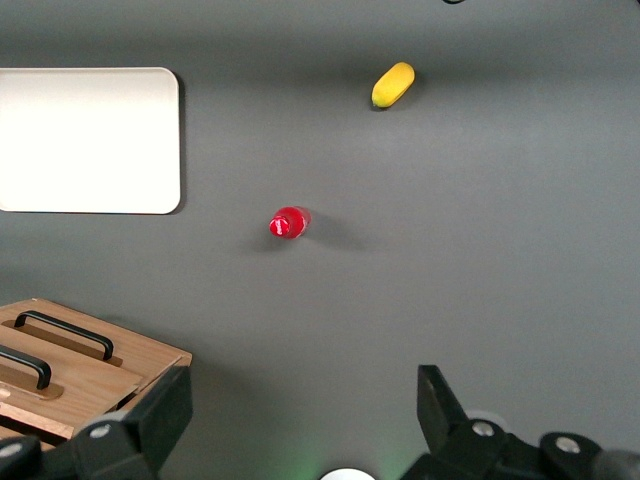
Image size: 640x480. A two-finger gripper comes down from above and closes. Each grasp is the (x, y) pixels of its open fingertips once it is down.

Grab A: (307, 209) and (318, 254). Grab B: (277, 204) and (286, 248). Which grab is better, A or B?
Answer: B

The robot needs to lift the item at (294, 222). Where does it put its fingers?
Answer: [[282, 206], [294, 242]]

